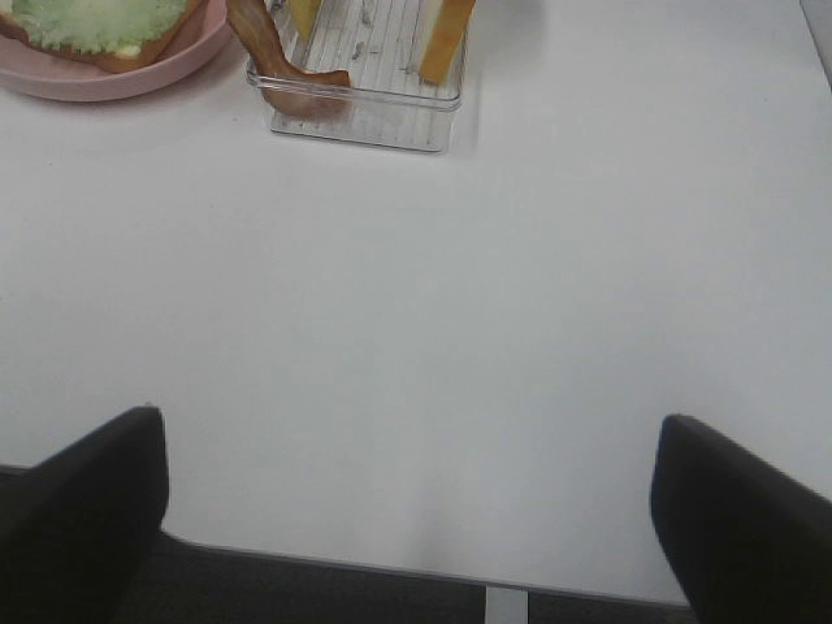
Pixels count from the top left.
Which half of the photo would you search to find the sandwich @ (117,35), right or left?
left
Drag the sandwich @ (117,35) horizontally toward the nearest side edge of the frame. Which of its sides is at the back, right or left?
right
